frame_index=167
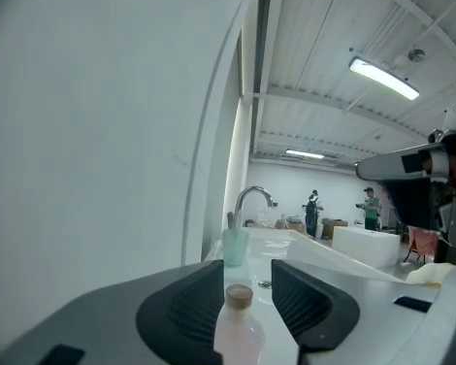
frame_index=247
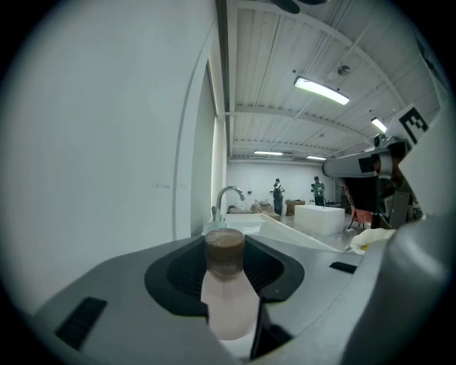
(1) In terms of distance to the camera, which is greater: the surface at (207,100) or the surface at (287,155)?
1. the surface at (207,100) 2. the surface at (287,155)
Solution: 2
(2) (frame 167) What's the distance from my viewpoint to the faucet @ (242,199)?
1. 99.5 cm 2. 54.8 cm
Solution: 2
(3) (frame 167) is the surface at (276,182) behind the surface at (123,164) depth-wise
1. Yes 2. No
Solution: 1
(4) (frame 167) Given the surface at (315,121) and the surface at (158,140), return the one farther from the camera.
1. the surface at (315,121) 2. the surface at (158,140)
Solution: 1
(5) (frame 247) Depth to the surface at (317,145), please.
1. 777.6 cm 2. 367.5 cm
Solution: 2
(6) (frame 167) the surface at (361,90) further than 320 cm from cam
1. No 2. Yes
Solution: 1
